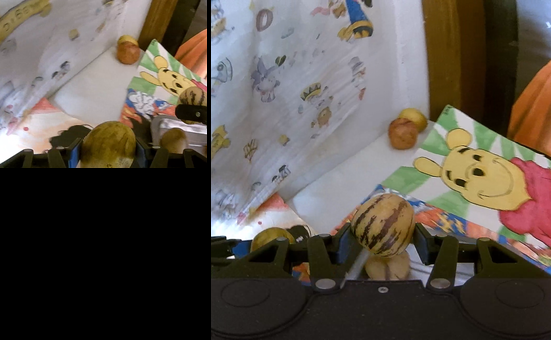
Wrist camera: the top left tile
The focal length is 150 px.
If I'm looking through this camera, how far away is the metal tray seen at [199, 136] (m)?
Depth: 0.244 m.
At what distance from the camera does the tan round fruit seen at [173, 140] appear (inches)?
That's 7.4 in.
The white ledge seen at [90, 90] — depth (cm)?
It's about 28.4 cm away.
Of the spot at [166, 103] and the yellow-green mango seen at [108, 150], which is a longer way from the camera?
The spot at [166, 103], I'd say.
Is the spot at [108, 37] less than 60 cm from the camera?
Yep.
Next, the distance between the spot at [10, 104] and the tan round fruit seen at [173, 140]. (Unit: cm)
Approximately 21.1 cm.
